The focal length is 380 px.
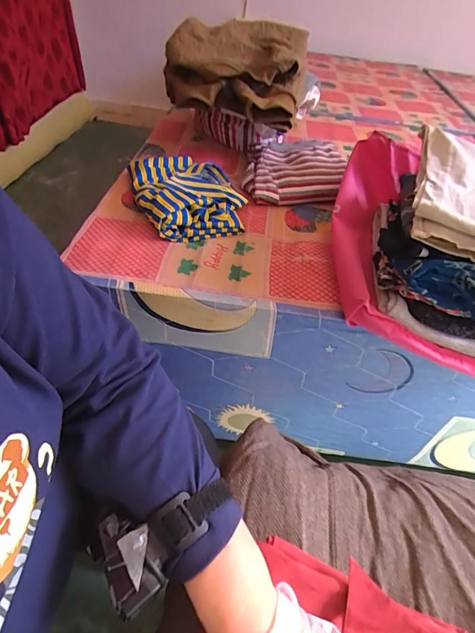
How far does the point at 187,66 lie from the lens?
2.471ft

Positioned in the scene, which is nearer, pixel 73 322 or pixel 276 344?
pixel 73 322

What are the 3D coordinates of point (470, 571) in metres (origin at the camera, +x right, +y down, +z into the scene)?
(0.240, 0.262, 0.387)

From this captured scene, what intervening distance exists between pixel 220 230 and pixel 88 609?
0.714 m

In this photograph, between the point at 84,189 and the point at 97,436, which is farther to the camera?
the point at 84,189

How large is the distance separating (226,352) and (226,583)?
1.164 ft

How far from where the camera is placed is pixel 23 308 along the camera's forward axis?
24.7 centimetres

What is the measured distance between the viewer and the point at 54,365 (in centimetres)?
28.3

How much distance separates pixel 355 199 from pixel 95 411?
1.954 ft

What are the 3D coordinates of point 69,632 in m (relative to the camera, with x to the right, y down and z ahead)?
(-0.293, 0.552, 0.657)

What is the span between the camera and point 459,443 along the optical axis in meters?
0.742

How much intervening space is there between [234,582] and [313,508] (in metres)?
0.158

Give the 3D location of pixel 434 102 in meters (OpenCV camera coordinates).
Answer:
(0.696, -0.757, 1.329)

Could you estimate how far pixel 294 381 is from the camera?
65.0 cm

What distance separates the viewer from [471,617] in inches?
14.24

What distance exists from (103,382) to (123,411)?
0.097 ft

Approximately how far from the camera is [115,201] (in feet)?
2.351

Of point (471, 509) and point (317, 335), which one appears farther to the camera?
point (317, 335)

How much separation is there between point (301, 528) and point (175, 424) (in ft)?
0.631

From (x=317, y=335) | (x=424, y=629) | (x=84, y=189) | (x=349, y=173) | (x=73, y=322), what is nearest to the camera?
(x=73, y=322)

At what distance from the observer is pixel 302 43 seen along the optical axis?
79.2cm

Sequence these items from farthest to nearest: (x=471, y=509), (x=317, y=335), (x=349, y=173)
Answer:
(x=349, y=173) → (x=317, y=335) → (x=471, y=509)

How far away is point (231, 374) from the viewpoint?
2.127 ft
